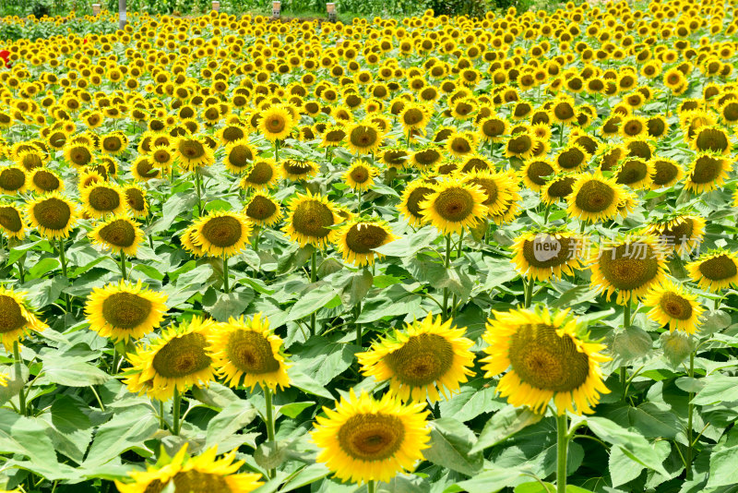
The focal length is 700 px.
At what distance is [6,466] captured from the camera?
2.13m

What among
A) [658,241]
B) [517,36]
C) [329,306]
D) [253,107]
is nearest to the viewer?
[658,241]

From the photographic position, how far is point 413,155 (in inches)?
213

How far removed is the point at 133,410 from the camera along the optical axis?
2.73 m

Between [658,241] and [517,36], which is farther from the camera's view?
[517,36]

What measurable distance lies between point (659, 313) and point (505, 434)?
1324 mm

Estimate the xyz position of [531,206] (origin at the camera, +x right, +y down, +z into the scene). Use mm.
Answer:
(1101, -271, 4738)

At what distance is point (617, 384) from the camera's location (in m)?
3.08

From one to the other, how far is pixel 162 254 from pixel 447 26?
10.1 metres

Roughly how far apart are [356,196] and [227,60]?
7161mm

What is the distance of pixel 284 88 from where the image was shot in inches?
385

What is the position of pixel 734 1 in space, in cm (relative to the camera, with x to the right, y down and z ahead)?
(799, -535, 1531)

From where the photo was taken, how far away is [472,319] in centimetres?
339

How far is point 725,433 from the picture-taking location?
116 inches

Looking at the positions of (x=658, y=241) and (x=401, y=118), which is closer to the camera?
(x=658, y=241)

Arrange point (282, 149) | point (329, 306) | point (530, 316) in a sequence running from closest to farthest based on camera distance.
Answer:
point (530, 316), point (329, 306), point (282, 149)

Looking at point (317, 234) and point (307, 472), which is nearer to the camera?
point (307, 472)

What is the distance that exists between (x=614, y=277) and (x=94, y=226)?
3.40 metres

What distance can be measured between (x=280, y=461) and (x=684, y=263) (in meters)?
2.51

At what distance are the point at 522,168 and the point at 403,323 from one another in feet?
6.05

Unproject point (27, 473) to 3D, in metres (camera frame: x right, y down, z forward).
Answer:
(-1.30, 0.86, 2.67)

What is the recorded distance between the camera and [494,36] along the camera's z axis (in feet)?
40.1

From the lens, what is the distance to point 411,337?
2268 mm
